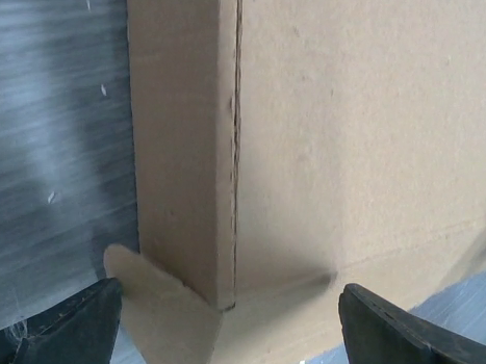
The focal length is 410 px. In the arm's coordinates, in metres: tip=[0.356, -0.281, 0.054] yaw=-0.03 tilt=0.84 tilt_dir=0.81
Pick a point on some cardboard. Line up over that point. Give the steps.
Cardboard: pixel (334, 137)
Spot straight below the gripper: (226, 285)
Error right in the picture: about 0.024 m
Error up in the picture: about 0.054 m
Picture right, in the arm's axes = (cos(yaw), sin(yaw)) = (cos(-0.03), sin(-0.03)) = (1.000, -0.030)
Picture up, in the arm's axes = (-sin(yaw), cos(yaw)) = (0.030, 1.000)
Move = error right * picture right + error up * picture up = 0.024 * (1.000, -0.030) + 0.054 * (0.030, 1.000) = (0.026, 0.053) m
Goal = tip + move = (0.356, -0.281) + (0.026, 0.053) = (0.382, -0.228) m
Length of the move = sqrt(0.026^2 + 0.053^2) = 0.059 m
Lined up to begin with (within 0.02 m)? 0.059 >= 0.02, so no
